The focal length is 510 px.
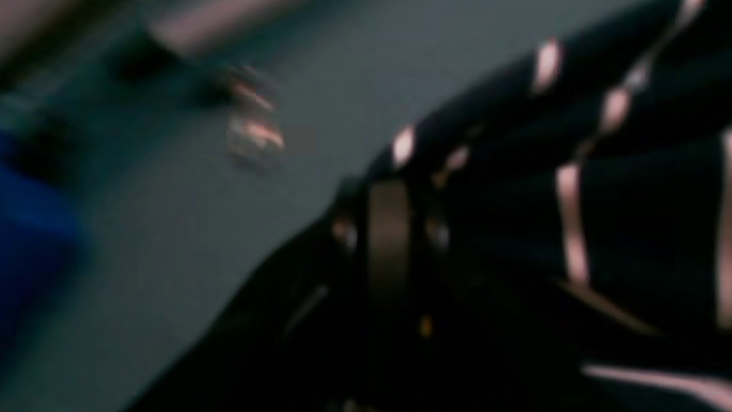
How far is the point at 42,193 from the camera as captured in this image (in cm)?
28.7

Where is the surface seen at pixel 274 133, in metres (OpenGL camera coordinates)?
(-0.045, 0.035, -0.258)

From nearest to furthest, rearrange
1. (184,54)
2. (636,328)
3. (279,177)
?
(636,328), (279,177), (184,54)

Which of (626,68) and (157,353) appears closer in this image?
(626,68)

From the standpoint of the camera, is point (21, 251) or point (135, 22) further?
point (135, 22)

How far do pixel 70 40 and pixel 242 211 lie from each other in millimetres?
193

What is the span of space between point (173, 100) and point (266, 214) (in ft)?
0.338

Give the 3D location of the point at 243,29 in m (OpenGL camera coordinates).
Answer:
(-0.065, 0.094, -0.287)

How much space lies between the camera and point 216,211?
26.1cm

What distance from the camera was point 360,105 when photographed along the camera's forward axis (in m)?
0.240

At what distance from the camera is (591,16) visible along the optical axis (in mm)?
203

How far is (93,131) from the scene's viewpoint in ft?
1.057

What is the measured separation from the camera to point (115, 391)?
0.255 meters

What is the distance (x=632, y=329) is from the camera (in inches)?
6.06

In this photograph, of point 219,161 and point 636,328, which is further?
point 219,161

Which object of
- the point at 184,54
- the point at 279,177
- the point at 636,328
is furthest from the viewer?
the point at 184,54

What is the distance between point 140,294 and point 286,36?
0.504ft

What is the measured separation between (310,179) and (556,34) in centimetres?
12.0

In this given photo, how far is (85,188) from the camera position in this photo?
1.016 feet

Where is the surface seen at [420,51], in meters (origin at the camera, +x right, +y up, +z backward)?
(0.025, 0.068, -0.234)

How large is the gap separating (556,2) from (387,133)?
0.282 ft

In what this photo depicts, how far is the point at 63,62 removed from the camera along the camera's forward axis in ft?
1.148

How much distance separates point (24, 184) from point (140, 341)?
10.8 centimetres
